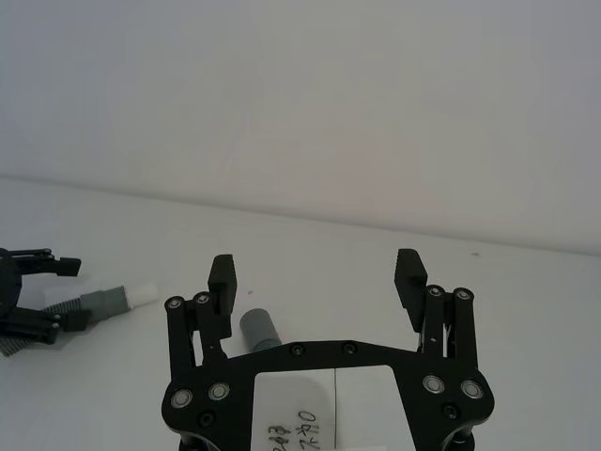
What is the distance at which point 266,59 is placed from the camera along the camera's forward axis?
39.3cm

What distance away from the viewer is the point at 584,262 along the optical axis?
0.436 metres

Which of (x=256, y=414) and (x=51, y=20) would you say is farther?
(x=51, y=20)

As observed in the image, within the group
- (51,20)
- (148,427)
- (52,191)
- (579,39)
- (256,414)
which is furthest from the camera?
(52,191)

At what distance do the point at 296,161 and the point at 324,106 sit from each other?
76mm

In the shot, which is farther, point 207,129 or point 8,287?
point 207,129

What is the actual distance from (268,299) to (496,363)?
0.210 metres

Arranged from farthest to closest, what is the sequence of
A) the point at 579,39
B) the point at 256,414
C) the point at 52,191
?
the point at 52,191 > the point at 579,39 > the point at 256,414

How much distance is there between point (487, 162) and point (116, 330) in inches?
16.33

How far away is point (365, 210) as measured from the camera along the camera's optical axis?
474mm

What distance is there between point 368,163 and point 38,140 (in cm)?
44.7

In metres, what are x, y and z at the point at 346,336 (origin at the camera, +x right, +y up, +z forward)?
(0.040, -0.099, 0.328)

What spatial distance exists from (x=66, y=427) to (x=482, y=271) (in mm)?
409

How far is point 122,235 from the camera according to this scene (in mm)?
437

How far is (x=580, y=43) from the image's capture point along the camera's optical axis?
33.6 centimetres

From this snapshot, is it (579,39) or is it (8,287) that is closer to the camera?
(8,287)

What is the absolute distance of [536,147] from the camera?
0.393 m

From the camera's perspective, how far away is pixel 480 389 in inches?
4.16

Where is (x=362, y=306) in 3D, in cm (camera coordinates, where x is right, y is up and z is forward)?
(5.9, -7.9, 35.9)

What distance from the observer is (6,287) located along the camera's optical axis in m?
0.279

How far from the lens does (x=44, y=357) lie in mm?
297

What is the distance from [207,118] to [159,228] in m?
0.146

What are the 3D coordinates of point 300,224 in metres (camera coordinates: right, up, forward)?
(-0.002, 0.002, 0.475)
